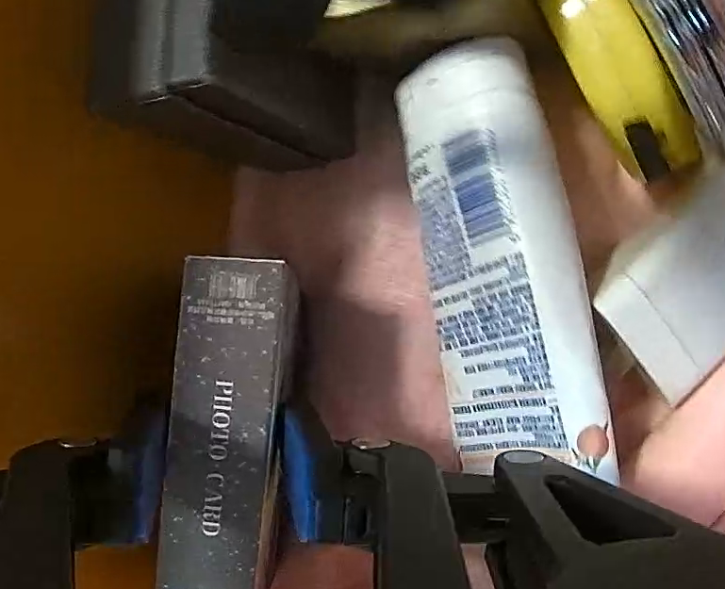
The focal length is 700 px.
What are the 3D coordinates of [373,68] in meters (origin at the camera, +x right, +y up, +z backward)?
(0.004, 0.062, -0.189)

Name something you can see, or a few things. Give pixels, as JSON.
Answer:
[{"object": "white block", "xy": [686, 297]}, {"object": "yellow tape measure", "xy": [615, 52]}, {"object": "white lotion tube", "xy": [497, 259]}]

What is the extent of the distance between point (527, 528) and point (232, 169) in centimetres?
15.7

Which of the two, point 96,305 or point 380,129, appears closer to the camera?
point 96,305

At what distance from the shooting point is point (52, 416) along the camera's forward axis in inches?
5.88

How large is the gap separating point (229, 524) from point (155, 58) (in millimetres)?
101

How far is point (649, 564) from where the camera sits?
0.071 m

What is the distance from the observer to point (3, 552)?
69mm

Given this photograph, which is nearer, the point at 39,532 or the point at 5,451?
the point at 39,532

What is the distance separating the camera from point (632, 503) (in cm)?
8.7

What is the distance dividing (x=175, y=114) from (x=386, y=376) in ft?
0.275

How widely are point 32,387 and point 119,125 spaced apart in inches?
2.70

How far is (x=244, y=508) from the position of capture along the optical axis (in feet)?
0.473

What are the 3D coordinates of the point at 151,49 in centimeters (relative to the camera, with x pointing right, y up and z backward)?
(-4.4, 5.2, -13.8)

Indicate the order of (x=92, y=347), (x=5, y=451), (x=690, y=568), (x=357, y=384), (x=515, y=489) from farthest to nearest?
(x=357, y=384), (x=92, y=347), (x=5, y=451), (x=515, y=489), (x=690, y=568)

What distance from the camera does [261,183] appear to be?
210 mm

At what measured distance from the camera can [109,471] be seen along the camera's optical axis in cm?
10.8

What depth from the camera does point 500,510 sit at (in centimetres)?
9.7
